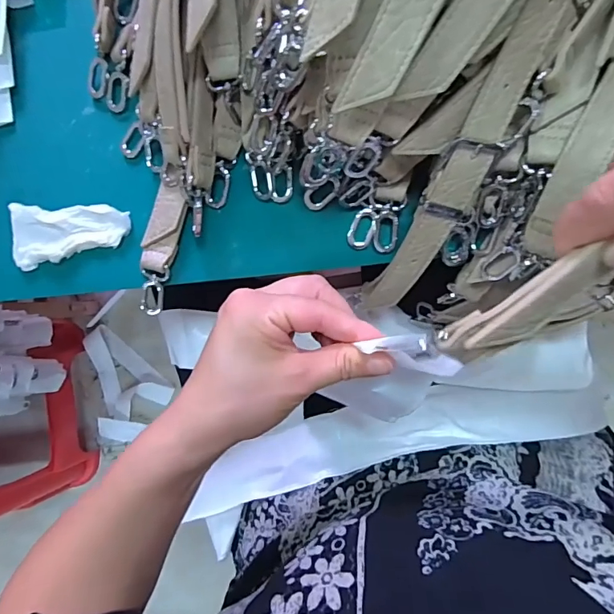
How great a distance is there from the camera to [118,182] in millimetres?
343

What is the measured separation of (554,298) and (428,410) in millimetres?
235

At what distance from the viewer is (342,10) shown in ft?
0.660

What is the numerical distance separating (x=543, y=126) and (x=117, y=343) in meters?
1.046

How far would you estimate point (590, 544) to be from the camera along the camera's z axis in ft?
0.723

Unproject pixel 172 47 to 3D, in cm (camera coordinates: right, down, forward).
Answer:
(-8.4, -16.1, 27.1)

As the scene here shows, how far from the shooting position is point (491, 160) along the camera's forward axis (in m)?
0.273

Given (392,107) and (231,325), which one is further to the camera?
(392,107)

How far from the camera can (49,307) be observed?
2.999ft

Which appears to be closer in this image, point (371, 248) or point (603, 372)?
point (371, 248)

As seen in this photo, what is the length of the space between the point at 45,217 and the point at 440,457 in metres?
0.358

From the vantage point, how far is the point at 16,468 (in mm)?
1255

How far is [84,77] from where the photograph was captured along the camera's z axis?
13.48 inches

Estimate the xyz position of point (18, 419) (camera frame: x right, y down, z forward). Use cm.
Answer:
(-82.1, 31.9, 124.0)

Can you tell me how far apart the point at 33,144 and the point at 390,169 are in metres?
0.281

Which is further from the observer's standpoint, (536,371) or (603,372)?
(603,372)

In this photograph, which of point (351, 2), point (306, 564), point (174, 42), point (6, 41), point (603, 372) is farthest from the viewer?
point (603, 372)

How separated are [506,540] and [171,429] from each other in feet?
0.557

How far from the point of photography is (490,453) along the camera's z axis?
37.5cm

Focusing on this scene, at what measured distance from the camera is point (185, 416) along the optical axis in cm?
23.2

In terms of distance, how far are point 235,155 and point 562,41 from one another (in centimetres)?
20.8

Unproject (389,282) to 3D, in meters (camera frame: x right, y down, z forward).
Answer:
(0.060, -0.018, 0.345)

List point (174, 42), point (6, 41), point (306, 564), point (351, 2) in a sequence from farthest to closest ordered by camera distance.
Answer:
point (6, 41)
point (174, 42)
point (306, 564)
point (351, 2)
